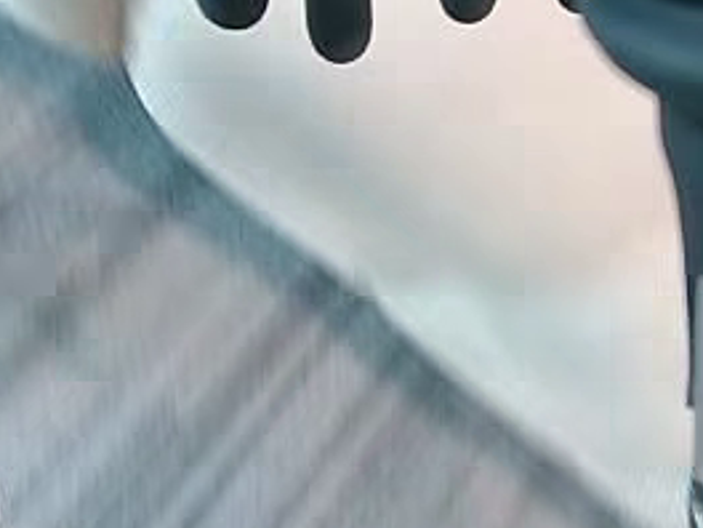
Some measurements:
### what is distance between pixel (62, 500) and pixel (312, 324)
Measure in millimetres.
206 millimetres

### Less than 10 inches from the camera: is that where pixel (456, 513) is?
no

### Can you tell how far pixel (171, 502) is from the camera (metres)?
0.621 metres

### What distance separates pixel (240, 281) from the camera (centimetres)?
64.6 centimetres

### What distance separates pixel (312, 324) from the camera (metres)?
0.653 metres

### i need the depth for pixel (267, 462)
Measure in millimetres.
639 millimetres

